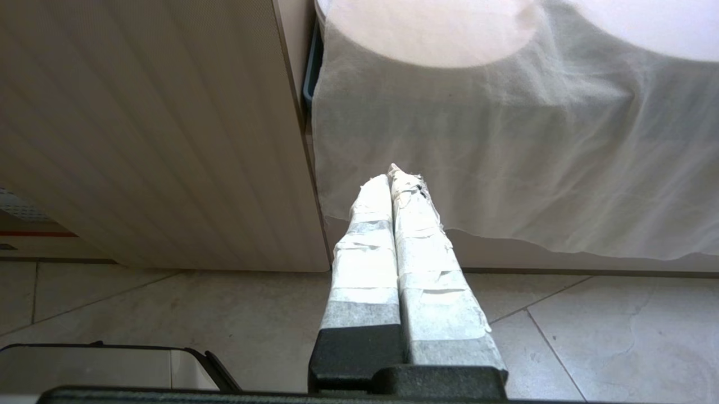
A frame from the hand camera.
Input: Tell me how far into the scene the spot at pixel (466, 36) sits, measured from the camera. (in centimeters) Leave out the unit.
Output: 34.8
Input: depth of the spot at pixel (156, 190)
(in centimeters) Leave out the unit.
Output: 46.0
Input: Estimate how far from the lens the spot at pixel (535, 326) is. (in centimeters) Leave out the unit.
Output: 67.2
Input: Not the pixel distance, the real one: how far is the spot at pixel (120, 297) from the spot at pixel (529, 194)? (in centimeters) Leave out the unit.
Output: 77.9
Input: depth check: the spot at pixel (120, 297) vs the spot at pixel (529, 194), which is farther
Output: spot at pixel (120, 297)
